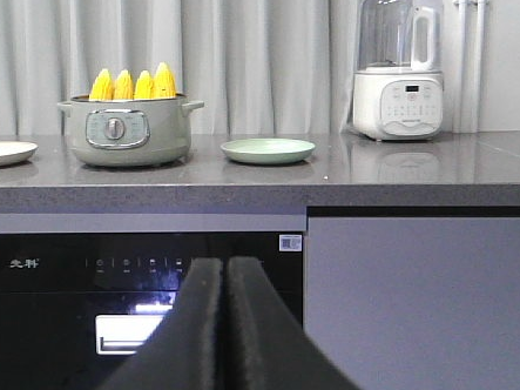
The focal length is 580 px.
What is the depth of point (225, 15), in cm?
156.4
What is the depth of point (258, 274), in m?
0.109
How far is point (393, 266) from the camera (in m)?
1.025
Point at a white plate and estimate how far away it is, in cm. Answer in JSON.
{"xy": [0, 153], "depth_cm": 126.7}
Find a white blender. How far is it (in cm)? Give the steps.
Position in the image: (397, 98)
Endpoints: (357, 64), (440, 64)
Size in the image = 440 - 357 = 83 px
True size ~ 21.4 cm
Depth = focal length * true size / size in the image = 580 * 21.4 / 83 = 149.5 cm
